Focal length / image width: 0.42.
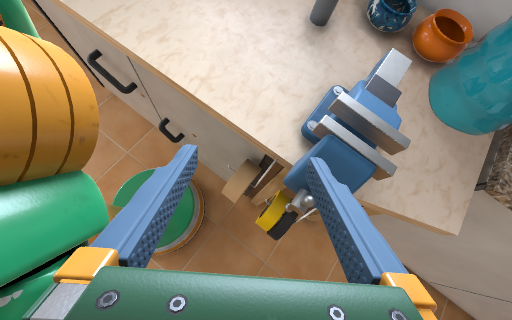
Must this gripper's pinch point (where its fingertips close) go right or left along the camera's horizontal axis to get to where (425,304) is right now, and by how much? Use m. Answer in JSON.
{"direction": "right", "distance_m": 0.053}

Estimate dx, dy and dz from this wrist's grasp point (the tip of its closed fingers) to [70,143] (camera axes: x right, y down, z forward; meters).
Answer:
(-0.083, -0.009, -0.065)

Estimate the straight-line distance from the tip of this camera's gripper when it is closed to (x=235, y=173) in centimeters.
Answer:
42.0

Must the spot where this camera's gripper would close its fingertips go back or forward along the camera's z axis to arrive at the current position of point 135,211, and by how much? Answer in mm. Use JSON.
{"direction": "back", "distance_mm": 77}

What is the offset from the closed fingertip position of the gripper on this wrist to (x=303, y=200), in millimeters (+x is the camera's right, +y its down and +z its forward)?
(72, 59, 165)

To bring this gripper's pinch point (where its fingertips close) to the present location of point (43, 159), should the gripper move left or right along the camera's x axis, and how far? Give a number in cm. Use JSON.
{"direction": "left", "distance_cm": 8.7}

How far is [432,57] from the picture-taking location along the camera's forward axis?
1.878 ft

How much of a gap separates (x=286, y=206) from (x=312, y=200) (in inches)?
4.20

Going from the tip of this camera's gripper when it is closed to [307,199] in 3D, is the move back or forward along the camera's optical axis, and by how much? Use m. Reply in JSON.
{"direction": "forward", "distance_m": 0.159}

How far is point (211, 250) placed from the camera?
116.5 centimetres

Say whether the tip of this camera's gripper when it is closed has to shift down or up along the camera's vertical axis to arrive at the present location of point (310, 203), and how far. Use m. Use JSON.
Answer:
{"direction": "down", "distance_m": 0.062}

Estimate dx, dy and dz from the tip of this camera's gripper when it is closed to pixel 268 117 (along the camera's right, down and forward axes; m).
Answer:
(0.029, -0.091, 0.310)

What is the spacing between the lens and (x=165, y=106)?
80.0 centimetres

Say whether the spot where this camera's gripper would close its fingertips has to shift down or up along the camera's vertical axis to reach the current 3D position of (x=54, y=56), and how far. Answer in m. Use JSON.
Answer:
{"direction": "up", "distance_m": 0.047}

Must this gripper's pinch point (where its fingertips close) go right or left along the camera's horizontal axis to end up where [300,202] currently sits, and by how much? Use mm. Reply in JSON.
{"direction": "right", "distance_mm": 72}

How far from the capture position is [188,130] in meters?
0.860

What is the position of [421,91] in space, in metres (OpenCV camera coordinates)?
(0.414, -0.171, 0.565)

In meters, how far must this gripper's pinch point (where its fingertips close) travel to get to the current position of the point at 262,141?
0.295

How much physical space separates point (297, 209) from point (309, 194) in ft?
0.102

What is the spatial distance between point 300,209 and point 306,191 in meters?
0.031
